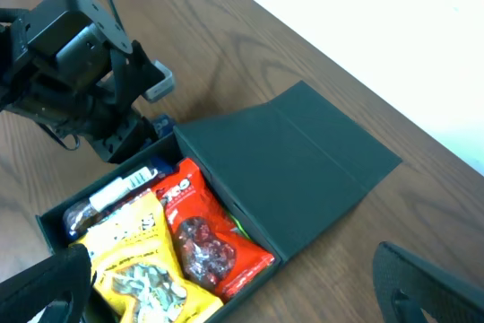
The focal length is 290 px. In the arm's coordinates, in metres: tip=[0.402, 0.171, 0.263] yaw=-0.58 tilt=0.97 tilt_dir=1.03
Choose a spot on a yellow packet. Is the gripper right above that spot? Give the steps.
Yellow packet: pixel (142, 286)
Spot straight below the gripper: (237, 314)
Offset right in the picture ≈ -0.093 m
Offset up in the picture ≈ 0.020 m
Picture right, in the arm's axes = (cos(yaw), sin(yaw)) = (cos(-0.58), sin(-0.58)) = (0.836, -0.548)
Picture up, in the arm's axes = (-sin(yaw), cos(yaw)) = (0.548, 0.836)
Move = offset right * picture right + offset up * picture up = -0.093 * (0.836, -0.548) + 0.020 * (0.548, 0.836) = (-0.067, 0.068) m
New position = tip + move = (0.402, 0.171) + (-0.067, 0.068) = (0.335, 0.239) m
Distance to move = sqrt((-0.067)^2 + 0.068^2) = 0.095 m
Lined up (within 0.02 m)? 0.095 >= 0.02, so no
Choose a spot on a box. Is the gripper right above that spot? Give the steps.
Box: pixel (292, 162)
Spot straight below the gripper: (237, 314)
Offset right in the picture ≈ 0.075 m
Offset up in the picture ≈ 0.178 m
Picture right, in the arm's axes = (cos(yaw), sin(yaw)) = (cos(-0.58), sin(-0.58)) = (0.836, -0.548)
Picture up, in the arm's axes = (-sin(yaw), cos(yaw)) = (0.548, 0.836)
Move = offset right * picture right + offset up * picture up = 0.075 * (0.836, -0.548) + 0.178 * (0.548, 0.836) = (0.160, 0.108) m
New position = tip + move = (0.402, 0.171) + (0.160, 0.108) = (0.562, 0.279) m
Distance to move = sqrt(0.160^2 + 0.108^2) = 0.193 m
Lined up (within 0.02 m)? 0.193 >= 0.02, so no
